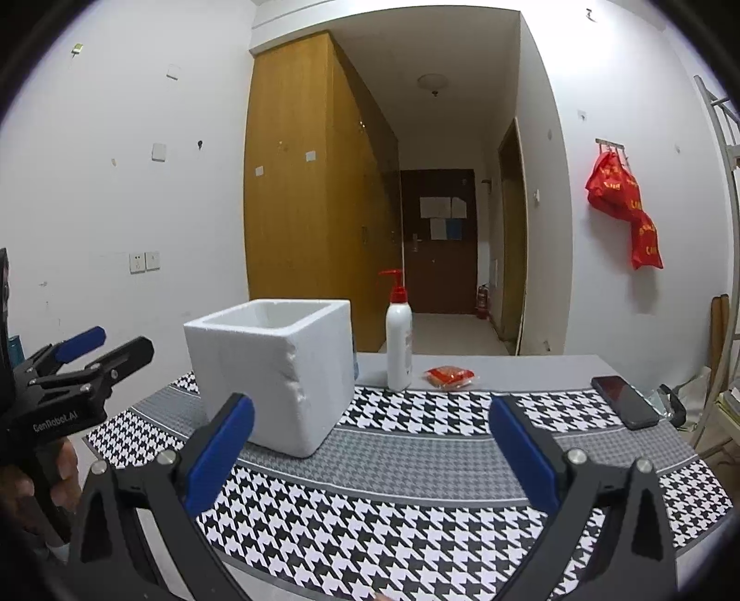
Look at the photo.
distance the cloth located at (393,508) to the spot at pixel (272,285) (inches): 63
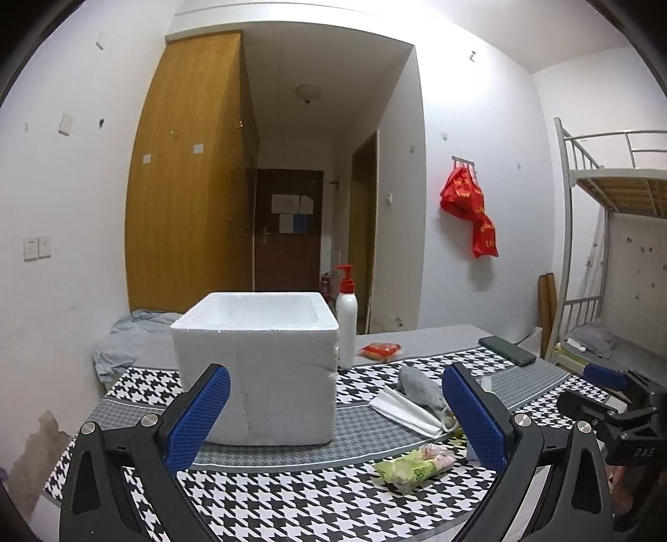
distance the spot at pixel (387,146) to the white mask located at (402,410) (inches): 83
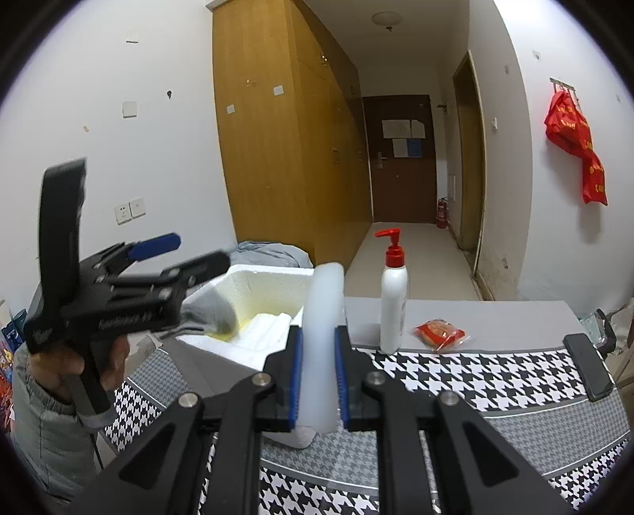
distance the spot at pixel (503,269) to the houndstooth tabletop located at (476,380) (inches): 56
